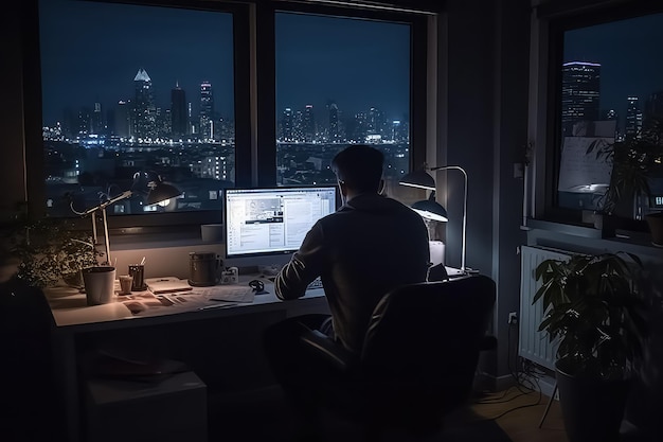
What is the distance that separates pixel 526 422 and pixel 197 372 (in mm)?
1641

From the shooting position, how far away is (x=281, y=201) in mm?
3346

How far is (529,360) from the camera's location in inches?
157

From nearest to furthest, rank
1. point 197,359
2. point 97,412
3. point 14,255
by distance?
point 97,412 < point 14,255 < point 197,359

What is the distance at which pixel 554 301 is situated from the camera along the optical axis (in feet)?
10.8

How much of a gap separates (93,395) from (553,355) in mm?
2294

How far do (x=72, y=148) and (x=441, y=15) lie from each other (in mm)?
2045

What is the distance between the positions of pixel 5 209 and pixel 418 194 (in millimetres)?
2171

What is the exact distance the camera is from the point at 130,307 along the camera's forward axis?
2773 mm

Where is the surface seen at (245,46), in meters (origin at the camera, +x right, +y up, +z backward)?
(-0.44, 0.88, -3.61)

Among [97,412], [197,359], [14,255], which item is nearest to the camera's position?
[97,412]

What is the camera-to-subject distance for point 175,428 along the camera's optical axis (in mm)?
2525

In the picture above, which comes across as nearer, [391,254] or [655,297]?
[391,254]

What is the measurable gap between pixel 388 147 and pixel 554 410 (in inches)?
65.4

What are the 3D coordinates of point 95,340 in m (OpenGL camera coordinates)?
(-1.07, -0.54, -3.24)

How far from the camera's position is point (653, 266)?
3.20 m

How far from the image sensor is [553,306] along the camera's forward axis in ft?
11.0

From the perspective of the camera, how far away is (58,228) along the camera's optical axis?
3.01m

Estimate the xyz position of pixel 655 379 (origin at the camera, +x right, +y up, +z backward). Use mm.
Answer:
(1466, -720, -3238)

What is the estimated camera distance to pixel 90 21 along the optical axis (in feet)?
10.9

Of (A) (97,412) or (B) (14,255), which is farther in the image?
(B) (14,255)

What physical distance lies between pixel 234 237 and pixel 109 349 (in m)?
0.74
